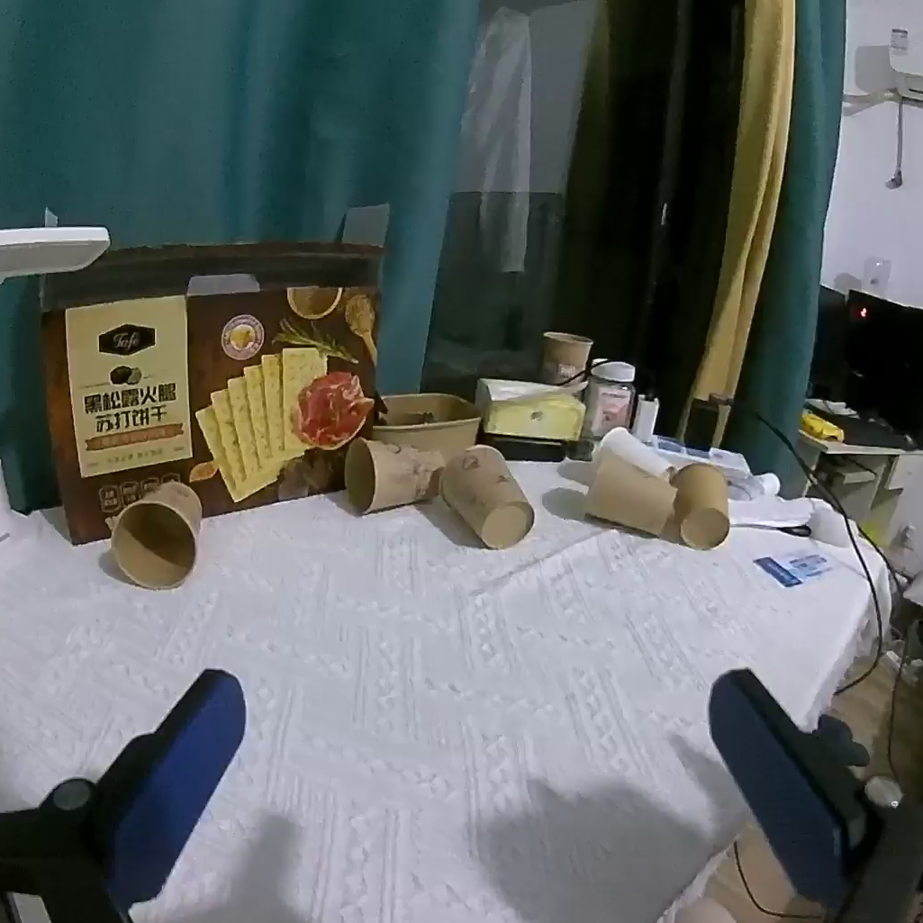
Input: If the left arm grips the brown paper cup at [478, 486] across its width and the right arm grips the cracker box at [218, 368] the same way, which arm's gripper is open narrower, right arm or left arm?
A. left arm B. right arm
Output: A
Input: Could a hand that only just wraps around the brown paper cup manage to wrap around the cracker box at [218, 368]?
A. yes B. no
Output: B
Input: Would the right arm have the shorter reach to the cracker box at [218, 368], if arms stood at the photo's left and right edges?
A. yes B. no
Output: B
